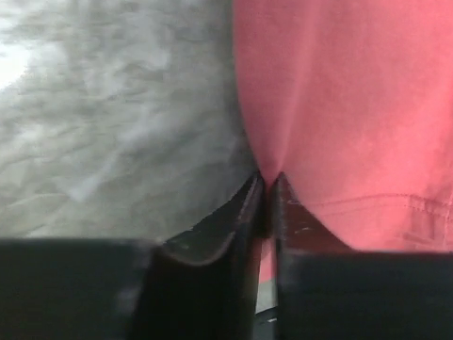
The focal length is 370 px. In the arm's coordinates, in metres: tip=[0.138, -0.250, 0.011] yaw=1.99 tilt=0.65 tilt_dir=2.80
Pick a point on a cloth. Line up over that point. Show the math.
Cloth: pixel (401, 33)
Spot straight below the gripper: (264, 175)
Gap right in the image ≈ 0.060 m
Gap up in the image ≈ 0.054 m
Image right, in the arm's axes = (cos(yaw), sin(yaw)) = (cos(1.99), sin(1.99)) = (-0.407, 0.913)
Image up, in the arm's axes = (-sin(yaw), cos(yaw)) = (-0.913, -0.407)
Move = gap right × image right + gap up × image up = 0.060 × (-0.407, 0.913) + 0.054 × (-0.913, -0.407) = (-0.074, 0.033) m
New position = tip + move = (0.138, -0.250) + (-0.074, 0.033) = (0.064, -0.217) m
Distance to move = √((-0.074)² + 0.033²) = 0.081 m
Lined up to begin with (within 0.02 m)? 0.081 ≥ 0.02, so no
